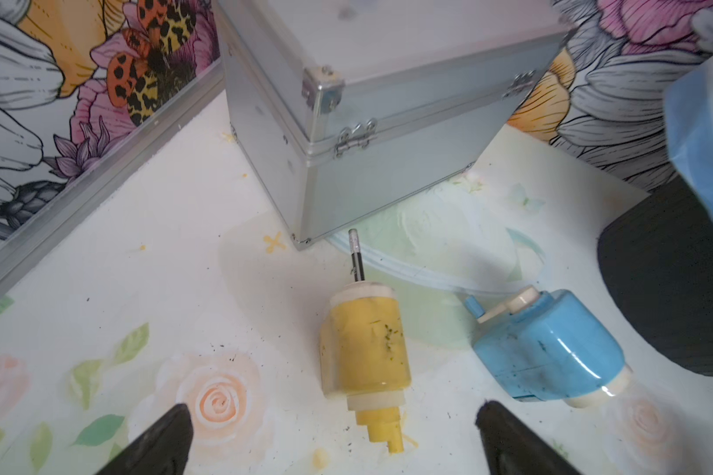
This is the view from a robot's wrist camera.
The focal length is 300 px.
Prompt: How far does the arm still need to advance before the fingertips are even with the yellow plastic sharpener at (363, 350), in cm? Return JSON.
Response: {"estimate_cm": 6.7}

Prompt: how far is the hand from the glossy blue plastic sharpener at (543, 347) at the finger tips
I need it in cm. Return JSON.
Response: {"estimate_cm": 18.4}

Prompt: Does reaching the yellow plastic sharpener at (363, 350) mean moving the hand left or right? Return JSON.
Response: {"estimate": "right"}

